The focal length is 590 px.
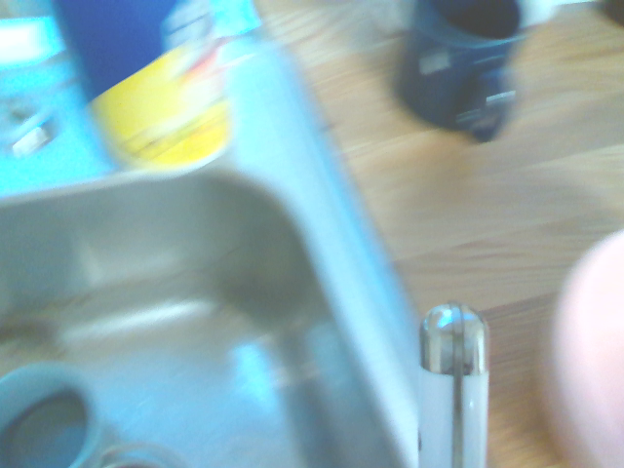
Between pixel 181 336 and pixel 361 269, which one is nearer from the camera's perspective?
pixel 361 269

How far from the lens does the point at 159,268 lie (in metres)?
0.506

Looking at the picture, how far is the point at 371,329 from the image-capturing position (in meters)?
0.365

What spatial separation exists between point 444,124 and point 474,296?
0.466ft

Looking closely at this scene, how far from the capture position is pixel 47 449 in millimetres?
464

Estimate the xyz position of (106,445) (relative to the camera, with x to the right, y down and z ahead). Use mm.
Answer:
(-167, 175, 483)

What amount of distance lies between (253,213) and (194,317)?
147 mm

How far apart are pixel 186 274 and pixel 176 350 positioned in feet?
0.227

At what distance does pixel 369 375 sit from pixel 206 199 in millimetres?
179

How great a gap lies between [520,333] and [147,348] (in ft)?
1.023

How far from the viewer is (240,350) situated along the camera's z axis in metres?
0.528

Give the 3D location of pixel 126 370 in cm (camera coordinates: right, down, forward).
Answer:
(-16.1, 12.3, 51.2)

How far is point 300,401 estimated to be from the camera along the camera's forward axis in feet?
1.610

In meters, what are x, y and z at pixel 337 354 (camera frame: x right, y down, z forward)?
(0.017, 0.086, 0.405)

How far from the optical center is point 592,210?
1.498 ft

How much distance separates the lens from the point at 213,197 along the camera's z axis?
437 mm

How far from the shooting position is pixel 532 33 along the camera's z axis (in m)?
0.545

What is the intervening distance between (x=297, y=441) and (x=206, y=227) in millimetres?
189

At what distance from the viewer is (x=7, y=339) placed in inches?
19.97
